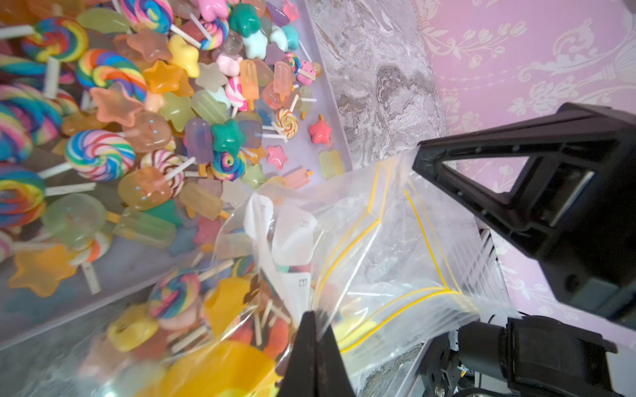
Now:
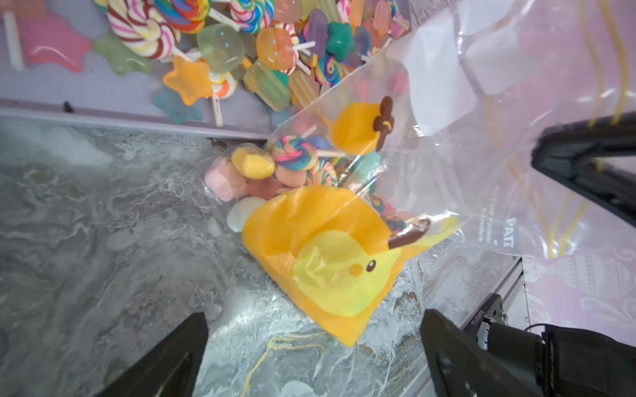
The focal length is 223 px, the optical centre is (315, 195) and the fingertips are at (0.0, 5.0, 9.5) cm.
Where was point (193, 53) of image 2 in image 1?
[43, 235]
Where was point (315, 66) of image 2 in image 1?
[207, 170]
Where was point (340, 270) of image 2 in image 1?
out of view
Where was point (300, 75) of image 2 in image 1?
[191, 186]
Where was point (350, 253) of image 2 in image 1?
out of view
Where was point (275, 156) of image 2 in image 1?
[150, 313]
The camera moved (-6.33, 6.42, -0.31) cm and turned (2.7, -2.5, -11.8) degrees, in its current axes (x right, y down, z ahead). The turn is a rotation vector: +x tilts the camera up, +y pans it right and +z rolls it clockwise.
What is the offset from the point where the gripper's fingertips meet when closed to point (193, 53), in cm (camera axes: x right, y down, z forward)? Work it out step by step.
Same point in image 1: (43, 235)
Lens distortion: small, but non-square pixels can throw off triangulation
Estimated depth ≈ 11.1 cm
Right of the camera ≈ -6.1 cm
Down from the camera ≈ -6.6 cm
From the fingertips = (right, down, depth) - fingertips = (-6.1, -6.6, 11.1) - (0.0, 5.0, 9.5) = (-6.1, -11.6, 1.6) cm
Between the fingers? no
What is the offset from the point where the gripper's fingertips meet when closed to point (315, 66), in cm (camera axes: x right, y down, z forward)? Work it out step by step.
Same point in image 1: (207, 170)
Lens distortion: small
Without the rotation = (207, 170) rotated by (-2.7, 2.5, 11.8) degrees = (225, 161)
Shift in y = 161 - 66 = 95 px
Pixels from centre = 161 - 195 = -34 px
Depth = (focal length * move down - pixels from centre * move ahead) / shift = (223 * 6.42 - (-34) * (-0.31)) / 95 = (1431.66 - 10.54) / 95 = 1421.12 / 95 = 15.0 cm
Right of the camera ≈ 0.0 cm
Down from the camera ≈ -8.2 cm
From the fingertips = (right, down, depth) - fingertips = (0.0, -8.2, 15.0) - (0.0, 5.0, 9.5) = (0.0, -13.2, 5.5) cm
Between the fingers? no
